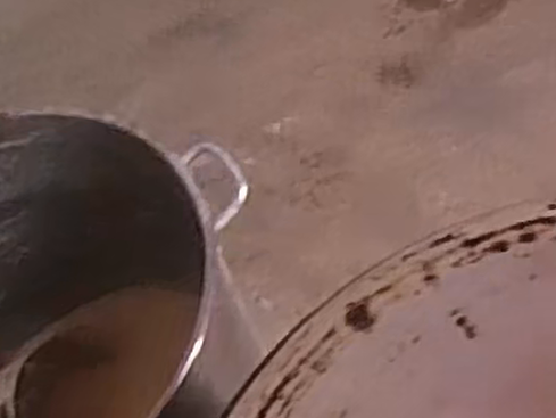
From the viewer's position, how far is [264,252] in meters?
1.497

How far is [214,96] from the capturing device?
1.725 m

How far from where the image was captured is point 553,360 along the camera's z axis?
0.552 meters

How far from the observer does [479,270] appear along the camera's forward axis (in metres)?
0.604

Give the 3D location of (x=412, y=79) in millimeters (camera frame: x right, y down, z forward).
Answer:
(277, -264, 1665)

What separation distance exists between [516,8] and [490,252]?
3.996 feet

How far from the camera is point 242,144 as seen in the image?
1602mm

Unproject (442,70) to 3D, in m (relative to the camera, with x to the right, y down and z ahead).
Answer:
(0.340, -0.283, 1.659)

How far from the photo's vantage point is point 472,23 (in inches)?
66.91

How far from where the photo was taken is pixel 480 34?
1.681m

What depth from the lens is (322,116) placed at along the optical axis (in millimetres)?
1640

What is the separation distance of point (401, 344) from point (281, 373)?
3.40 inches

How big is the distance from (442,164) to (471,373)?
1.024m

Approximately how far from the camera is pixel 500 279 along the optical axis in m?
0.596

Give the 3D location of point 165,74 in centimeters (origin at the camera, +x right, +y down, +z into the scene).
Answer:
(-22.1, -28.2, 180.1)
